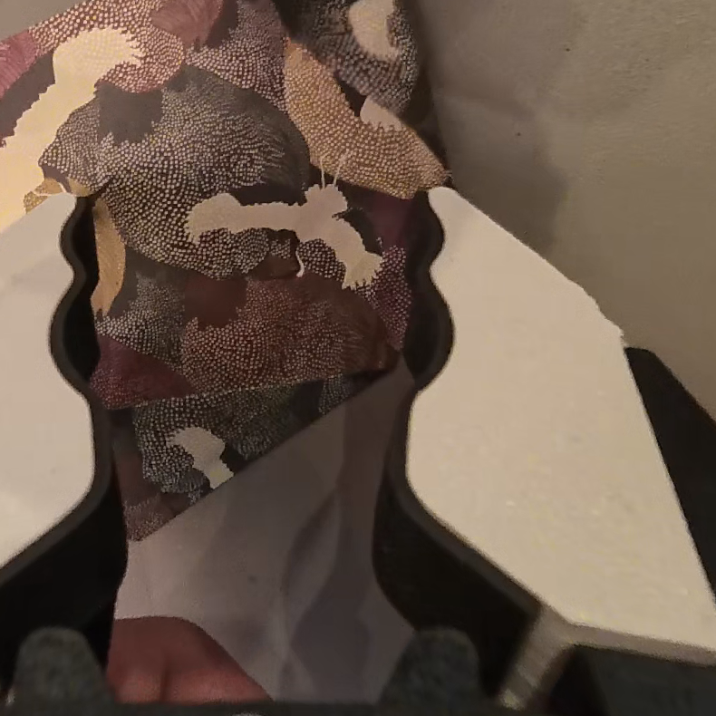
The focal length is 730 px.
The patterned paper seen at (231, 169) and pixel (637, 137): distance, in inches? ~3.1 inches
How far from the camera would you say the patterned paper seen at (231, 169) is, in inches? ~5.4 inches
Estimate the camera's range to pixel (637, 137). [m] ~0.148 meters
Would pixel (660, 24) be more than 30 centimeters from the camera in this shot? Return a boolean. false
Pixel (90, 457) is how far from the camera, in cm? ~7.4 centimeters
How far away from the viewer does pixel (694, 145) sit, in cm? ~15.0 centimeters
